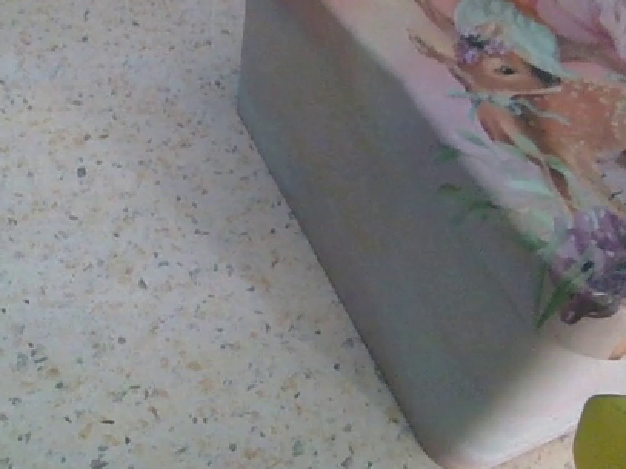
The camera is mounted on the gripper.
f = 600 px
> I'm trying to tell which is farther from the camera, the tin at (502, 145) or pixel (77, 80). Answer in JSON.
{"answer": "pixel (77, 80)"}
> how much deeper in the frame is pixel (357, 100) than pixel (542, 311)
Measure in inches. Answer in JSON.
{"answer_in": 1.8}
> Camera distance of pixel (77, 439)? Measure in inches. Answer in JSON.
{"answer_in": 6.3}
> Guess how far pixel (66, 40) is from the lens. Measure in inches. Answer in JSON.
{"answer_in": 10.8}
> the depth at pixel (506, 419)? Measure in inches. Answer in JSON.
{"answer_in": 5.7}
> depth from camera for pixel (385, 74)
Measure in inches. Answer in JSON.
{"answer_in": 5.7}
